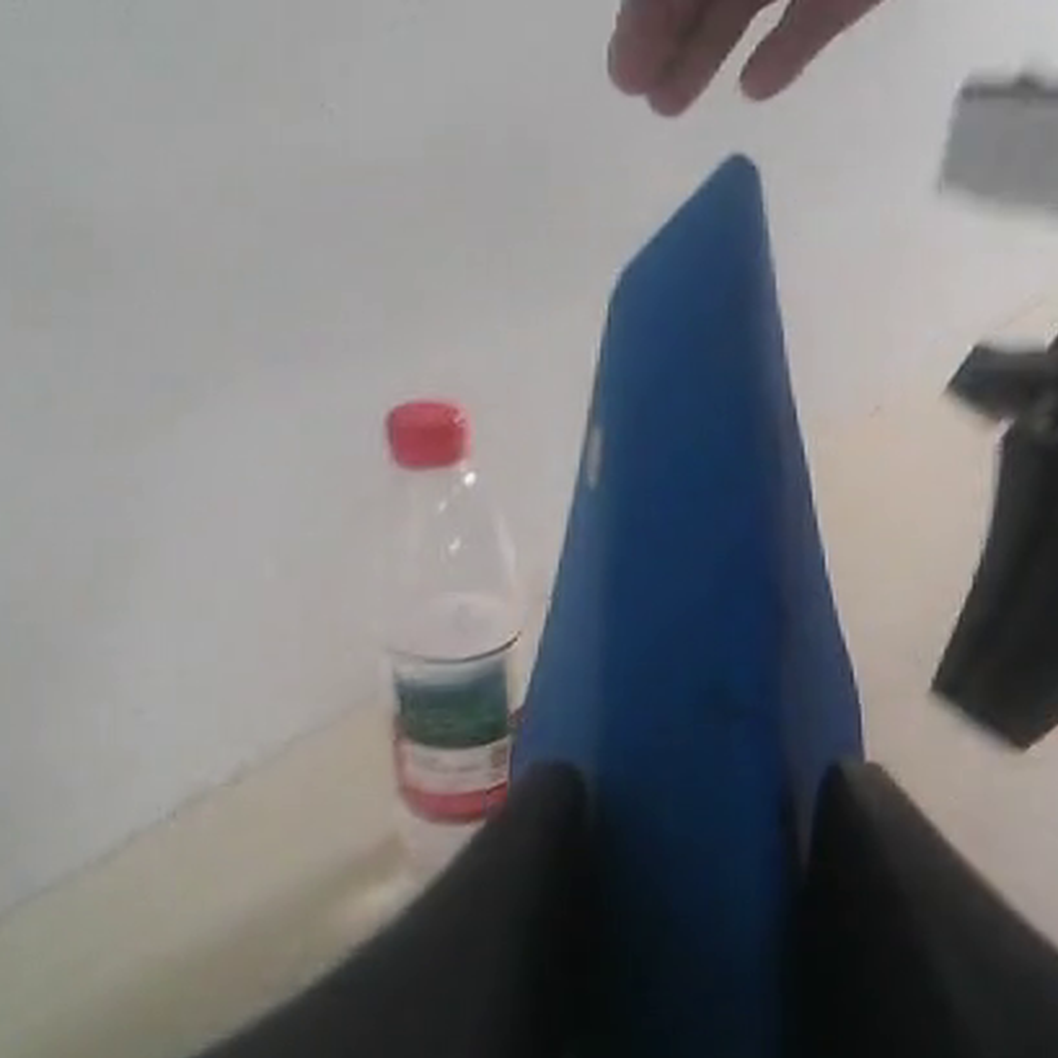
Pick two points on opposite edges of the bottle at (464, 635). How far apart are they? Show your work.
Physical size ≈ 5.5 cm
Endpoints: (384, 635), (518, 635)
Size in the image = 518 - 384 = 134 px
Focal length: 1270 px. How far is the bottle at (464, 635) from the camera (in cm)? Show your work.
Distance = focal length · physical size / size in the image = 1270 · 5.5 / 134 = 52.1 cm
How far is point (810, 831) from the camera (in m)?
0.114
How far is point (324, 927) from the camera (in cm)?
56.2
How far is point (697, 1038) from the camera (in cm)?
10.0
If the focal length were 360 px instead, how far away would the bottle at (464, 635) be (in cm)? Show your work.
Distance = focal length · physical size / size in the image = 360 · 5.5 / 134 = 14.8 cm
